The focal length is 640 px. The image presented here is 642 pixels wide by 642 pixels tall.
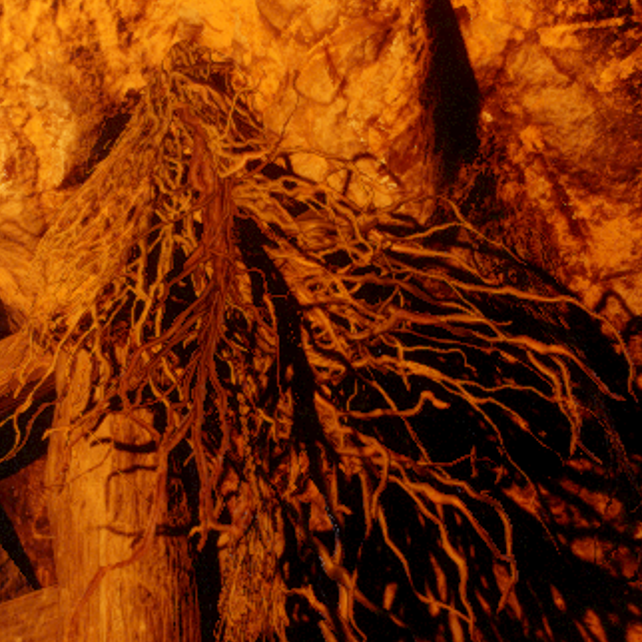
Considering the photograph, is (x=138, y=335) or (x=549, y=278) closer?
(x=138, y=335)

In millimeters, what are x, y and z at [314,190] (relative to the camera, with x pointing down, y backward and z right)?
(-212, -1027, -13)

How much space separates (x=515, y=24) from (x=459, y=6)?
123 millimetres

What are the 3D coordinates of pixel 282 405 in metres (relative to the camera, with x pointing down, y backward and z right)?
(0.14, -1.06, -0.07)

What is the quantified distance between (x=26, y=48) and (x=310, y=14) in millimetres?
633

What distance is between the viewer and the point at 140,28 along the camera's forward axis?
1499 millimetres

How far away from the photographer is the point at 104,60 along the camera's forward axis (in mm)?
1486

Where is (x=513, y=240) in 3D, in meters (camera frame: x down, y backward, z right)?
(-0.17, -1.38, 0.41)

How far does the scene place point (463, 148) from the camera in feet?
4.49

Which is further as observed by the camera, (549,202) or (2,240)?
(2,240)

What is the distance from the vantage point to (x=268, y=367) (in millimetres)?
1107

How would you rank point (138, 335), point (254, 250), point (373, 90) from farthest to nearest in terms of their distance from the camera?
point (373, 90) → point (254, 250) → point (138, 335)

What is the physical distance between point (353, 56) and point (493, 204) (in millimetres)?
425

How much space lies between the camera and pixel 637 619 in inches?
50.0

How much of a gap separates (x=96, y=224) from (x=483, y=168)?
0.83m

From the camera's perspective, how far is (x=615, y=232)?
1.29 m

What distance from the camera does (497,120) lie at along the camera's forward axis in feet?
4.56

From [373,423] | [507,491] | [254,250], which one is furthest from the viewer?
[373,423]

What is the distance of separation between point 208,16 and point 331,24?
38 cm

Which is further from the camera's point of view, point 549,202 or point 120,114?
point 120,114

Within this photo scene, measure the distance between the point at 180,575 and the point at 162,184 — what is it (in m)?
0.83

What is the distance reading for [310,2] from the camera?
1274mm

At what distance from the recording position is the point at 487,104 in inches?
54.5
